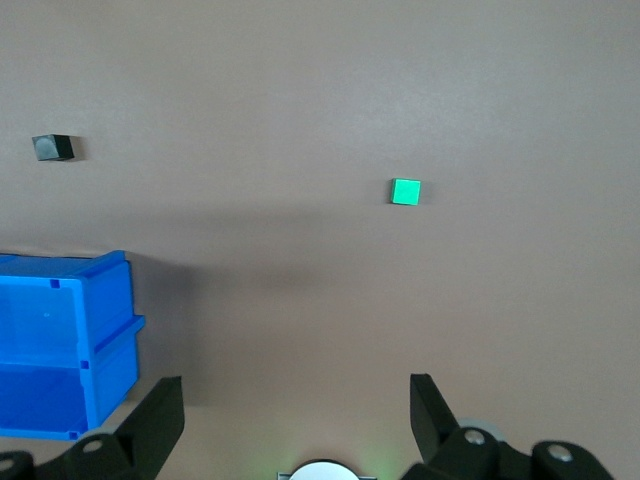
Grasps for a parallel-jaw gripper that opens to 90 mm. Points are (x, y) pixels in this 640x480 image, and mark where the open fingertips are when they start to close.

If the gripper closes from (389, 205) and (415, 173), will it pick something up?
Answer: Yes

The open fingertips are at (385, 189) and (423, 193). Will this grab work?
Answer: Yes

